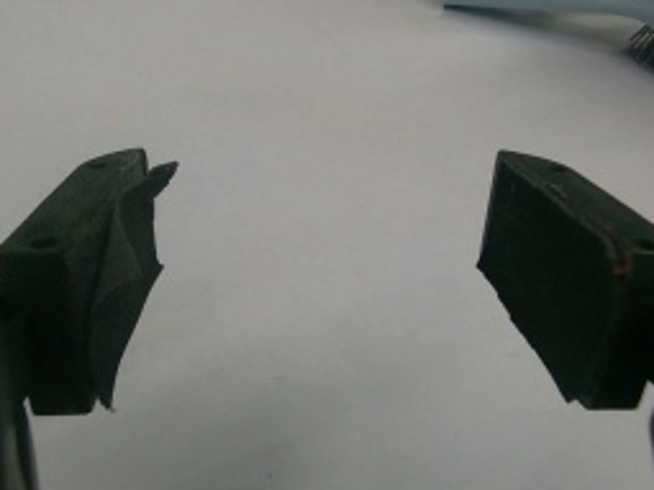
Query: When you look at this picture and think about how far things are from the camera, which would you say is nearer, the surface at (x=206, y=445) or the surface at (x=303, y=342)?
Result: The surface at (x=206, y=445).
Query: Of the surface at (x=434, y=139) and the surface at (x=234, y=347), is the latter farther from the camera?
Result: No.
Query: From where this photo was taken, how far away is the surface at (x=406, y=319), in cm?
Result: 16.7 centimeters.
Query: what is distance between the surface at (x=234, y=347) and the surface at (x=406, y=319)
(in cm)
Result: 5.1 centimeters.
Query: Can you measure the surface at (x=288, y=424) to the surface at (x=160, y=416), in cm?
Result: 3.1 centimeters.
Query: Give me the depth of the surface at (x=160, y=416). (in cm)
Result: 13.3 centimeters.
